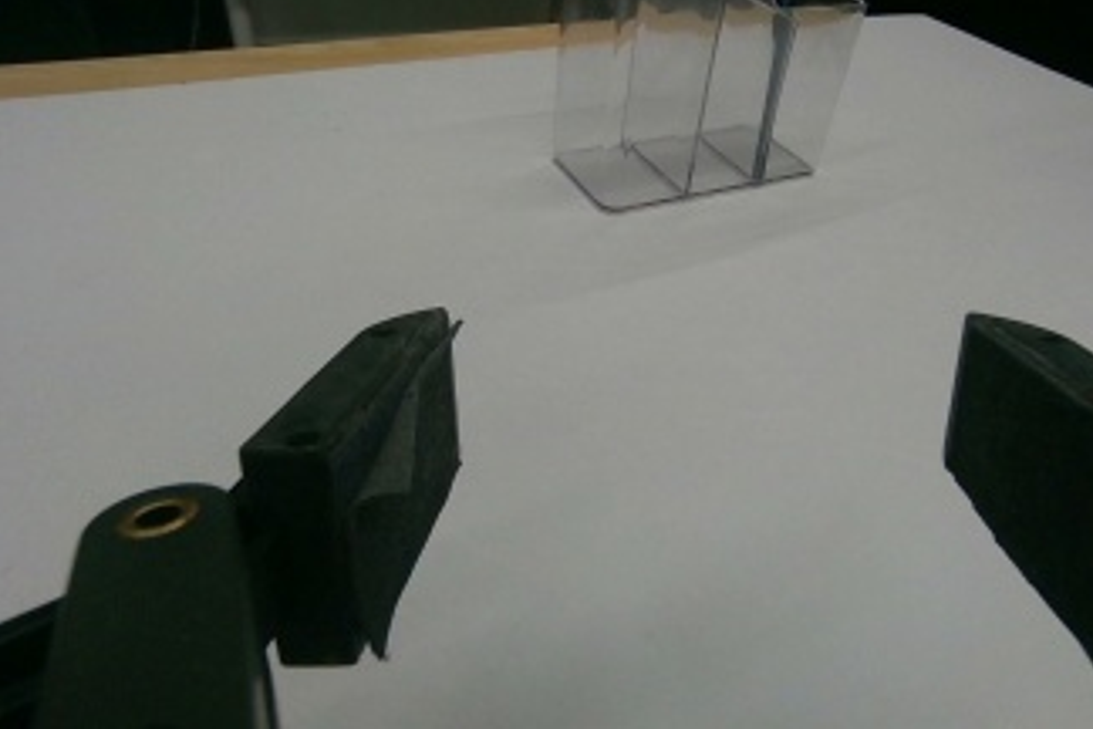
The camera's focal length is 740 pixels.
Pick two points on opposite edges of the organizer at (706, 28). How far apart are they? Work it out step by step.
Physical size: about 13.5 cm
Edge pixels: (559, 69), (846, 76)
Size in pixels = sqrt((846 - 559)^2 + (76 - 69)^2) = 287 px
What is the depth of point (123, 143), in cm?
32.6
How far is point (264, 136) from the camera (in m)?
0.347
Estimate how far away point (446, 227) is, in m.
0.307
